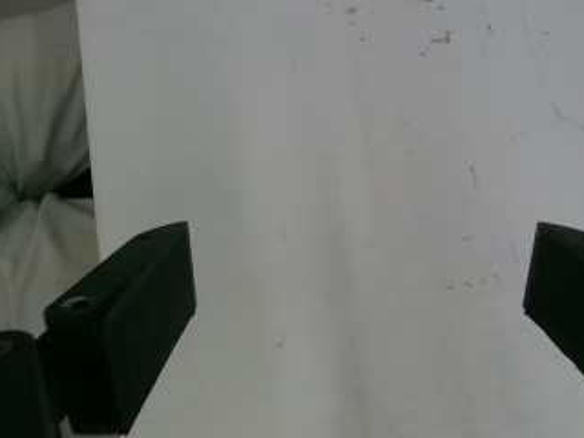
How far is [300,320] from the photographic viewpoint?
23.4cm

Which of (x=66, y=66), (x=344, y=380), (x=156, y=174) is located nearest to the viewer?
(x=344, y=380)

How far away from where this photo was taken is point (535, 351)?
221 mm

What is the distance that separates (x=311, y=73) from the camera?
0.855ft

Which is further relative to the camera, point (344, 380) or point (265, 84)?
point (265, 84)

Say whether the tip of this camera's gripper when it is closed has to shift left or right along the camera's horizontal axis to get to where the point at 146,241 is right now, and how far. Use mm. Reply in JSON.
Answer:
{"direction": "left", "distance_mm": 49}

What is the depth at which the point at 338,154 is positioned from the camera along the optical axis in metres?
0.250

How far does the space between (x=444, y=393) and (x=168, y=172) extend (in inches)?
8.36

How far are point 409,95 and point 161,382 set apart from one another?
0.762ft

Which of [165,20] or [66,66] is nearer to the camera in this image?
[165,20]

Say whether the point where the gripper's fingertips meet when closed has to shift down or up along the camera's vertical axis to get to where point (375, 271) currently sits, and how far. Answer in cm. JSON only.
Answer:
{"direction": "down", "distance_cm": 2.5}

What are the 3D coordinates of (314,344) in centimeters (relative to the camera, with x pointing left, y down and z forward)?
(-1.4, 7.3, 23.1)

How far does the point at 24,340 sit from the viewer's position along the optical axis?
64 mm

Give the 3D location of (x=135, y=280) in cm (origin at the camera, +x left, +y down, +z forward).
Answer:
(2.8, 1.1, 7.4)

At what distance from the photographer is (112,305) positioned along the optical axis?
0.220ft

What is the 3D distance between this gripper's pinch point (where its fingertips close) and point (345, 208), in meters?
0.134

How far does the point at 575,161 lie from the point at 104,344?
0.917 ft

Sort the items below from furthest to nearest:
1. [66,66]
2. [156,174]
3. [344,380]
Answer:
[66,66] → [156,174] → [344,380]

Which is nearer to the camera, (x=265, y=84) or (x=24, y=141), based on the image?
(x=265, y=84)

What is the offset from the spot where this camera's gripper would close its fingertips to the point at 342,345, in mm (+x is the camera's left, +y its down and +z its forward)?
(-12, 68, 119)

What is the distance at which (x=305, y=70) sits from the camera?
26.1 centimetres

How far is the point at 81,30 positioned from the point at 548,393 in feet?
1.226

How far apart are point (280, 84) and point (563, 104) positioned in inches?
7.33

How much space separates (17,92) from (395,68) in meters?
0.376

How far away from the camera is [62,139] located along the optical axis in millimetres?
450

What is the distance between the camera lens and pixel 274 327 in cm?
23.5

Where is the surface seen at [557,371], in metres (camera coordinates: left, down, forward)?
(-0.155, 0.089, 0.219)
